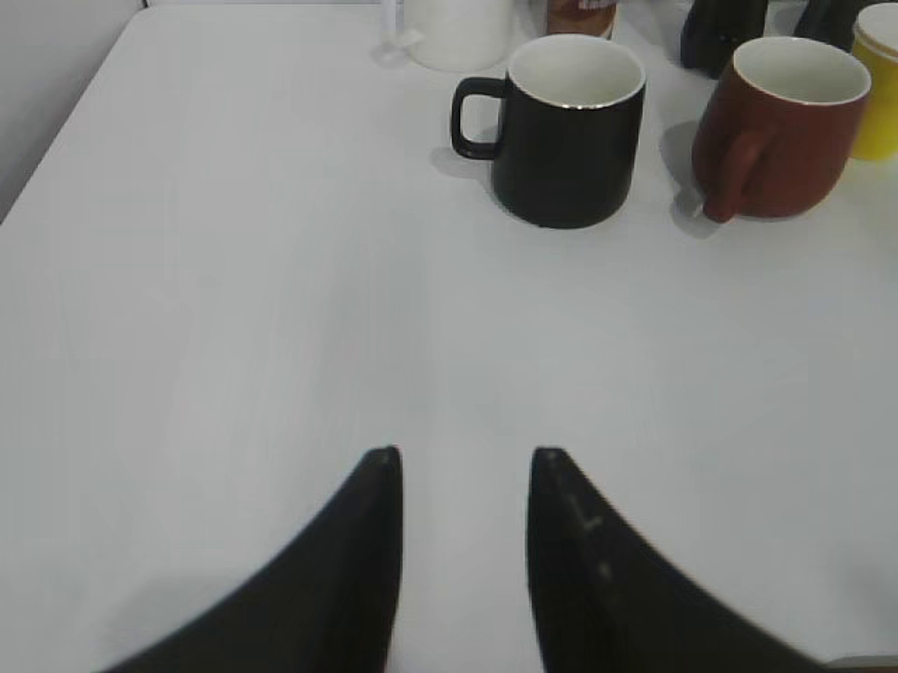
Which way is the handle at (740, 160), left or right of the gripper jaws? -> right
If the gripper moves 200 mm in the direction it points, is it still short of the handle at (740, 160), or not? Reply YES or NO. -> YES
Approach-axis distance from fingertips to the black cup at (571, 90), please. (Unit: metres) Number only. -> 0.366
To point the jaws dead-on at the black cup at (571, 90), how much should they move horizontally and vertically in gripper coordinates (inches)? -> right: 2.9 / up: 1.8
